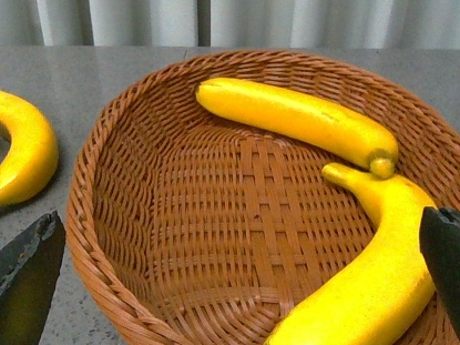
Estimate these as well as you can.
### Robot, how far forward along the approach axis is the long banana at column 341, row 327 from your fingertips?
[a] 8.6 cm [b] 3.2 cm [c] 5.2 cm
c

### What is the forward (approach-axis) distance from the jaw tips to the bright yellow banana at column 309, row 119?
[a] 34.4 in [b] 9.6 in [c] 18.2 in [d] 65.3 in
b

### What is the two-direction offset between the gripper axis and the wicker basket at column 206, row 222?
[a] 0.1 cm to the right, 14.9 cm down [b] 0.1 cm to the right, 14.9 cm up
a

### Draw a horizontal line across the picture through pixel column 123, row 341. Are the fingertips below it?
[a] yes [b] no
b

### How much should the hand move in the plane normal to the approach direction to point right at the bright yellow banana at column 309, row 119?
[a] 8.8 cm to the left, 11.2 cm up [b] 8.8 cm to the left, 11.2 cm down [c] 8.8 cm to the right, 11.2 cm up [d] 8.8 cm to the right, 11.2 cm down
d

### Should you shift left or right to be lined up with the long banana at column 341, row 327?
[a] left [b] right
b

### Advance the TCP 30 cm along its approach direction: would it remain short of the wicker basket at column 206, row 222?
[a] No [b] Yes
a

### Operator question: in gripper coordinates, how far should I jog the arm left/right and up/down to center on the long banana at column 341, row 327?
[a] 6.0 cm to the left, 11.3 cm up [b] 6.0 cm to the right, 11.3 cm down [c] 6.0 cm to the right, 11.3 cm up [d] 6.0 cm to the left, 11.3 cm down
b

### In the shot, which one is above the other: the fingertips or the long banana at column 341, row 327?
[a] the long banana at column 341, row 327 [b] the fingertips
b

